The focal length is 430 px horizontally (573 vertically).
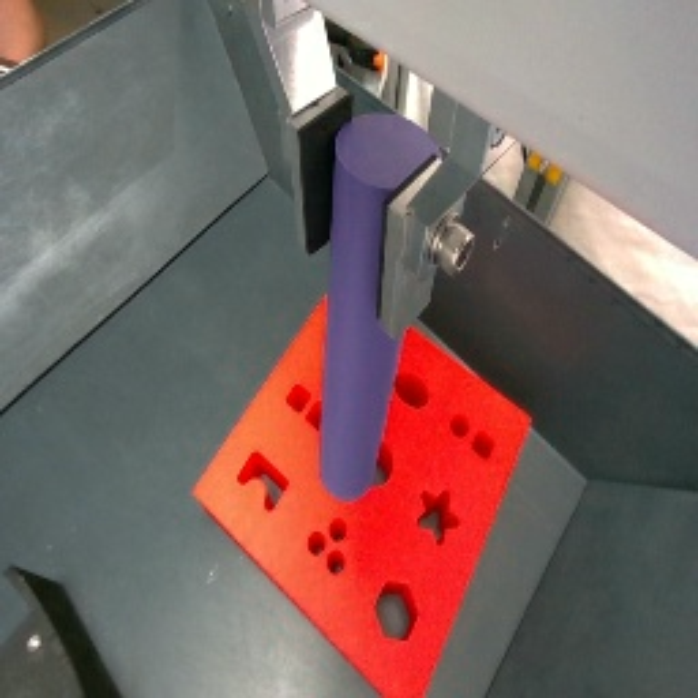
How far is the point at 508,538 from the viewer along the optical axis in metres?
0.419

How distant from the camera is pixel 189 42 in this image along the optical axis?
21.39 inches

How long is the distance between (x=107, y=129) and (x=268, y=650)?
46.7 cm

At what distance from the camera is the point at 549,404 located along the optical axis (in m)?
0.440

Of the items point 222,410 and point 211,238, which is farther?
point 211,238

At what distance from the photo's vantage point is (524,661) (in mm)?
363

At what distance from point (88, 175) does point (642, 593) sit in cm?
63.5

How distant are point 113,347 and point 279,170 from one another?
27.6 cm

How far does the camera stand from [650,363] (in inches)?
13.90

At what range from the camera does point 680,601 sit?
324 mm

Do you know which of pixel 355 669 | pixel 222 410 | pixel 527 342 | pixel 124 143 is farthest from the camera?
pixel 124 143

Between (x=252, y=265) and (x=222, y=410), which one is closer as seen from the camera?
(x=222, y=410)

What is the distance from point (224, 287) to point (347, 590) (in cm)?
31.3

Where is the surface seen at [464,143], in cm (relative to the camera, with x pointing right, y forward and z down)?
(3.1, 10.7, -3.9)

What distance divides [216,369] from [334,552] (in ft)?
0.703

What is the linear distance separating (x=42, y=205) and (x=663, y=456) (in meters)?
0.656

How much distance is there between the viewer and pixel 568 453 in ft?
1.458

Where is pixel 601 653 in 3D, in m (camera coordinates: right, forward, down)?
(0.206, 0.333, 0.181)

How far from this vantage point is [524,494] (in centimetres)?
43.6

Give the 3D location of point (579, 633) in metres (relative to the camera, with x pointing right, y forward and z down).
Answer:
(0.199, 0.352, 0.179)

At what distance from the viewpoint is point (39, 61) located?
1.530ft

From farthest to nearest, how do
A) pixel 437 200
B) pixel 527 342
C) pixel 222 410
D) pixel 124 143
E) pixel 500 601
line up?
pixel 124 143
pixel 222 410
pixel 527 342
pixel 500 601
pixel 437 200

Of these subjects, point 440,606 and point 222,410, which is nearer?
point 440,606
